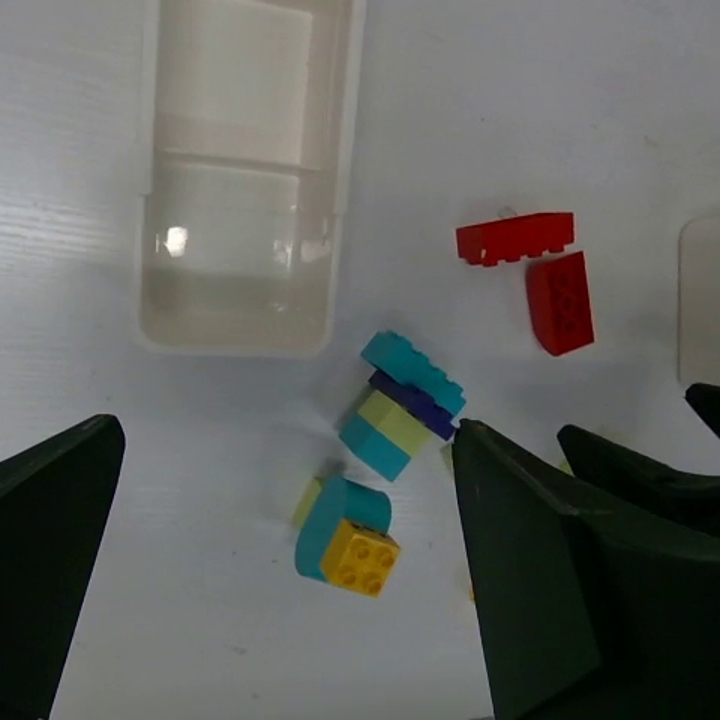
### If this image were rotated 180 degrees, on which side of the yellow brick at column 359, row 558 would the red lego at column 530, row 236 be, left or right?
Left

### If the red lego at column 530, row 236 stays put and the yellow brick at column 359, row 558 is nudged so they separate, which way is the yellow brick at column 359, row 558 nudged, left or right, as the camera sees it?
Left

